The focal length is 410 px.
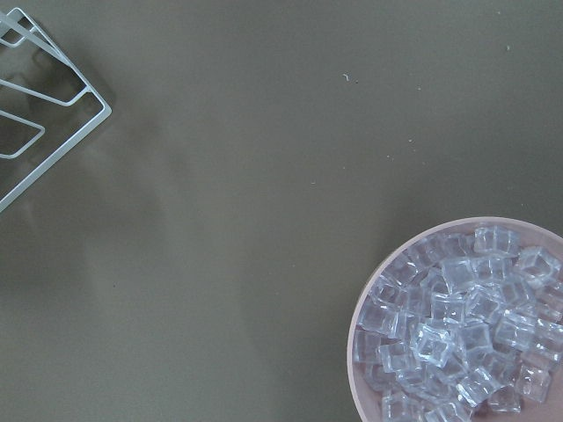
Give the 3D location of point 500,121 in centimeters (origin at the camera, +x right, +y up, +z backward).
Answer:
(20.6, 8.6, -38.4)

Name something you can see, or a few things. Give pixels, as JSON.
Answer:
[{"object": "wire rack", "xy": [35, 132]}]

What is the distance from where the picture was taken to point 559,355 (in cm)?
33.0

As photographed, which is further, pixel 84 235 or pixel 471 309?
pixel 84 235

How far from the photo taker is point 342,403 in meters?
0.385

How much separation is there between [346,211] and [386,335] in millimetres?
119

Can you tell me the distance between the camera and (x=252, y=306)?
0.388 metres

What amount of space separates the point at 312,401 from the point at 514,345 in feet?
0.598

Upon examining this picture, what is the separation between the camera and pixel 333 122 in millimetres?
387

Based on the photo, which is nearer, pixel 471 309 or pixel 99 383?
pixel 471 309

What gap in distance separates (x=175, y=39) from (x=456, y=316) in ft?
1.152

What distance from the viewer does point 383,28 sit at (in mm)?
386

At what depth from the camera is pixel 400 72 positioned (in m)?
0.386

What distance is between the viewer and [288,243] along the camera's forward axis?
387mm

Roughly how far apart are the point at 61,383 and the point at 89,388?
0.091 ft

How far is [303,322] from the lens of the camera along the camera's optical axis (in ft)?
1.268

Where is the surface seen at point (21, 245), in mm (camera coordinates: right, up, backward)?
(-250, -31, -392)

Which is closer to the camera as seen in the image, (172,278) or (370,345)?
(370,345)
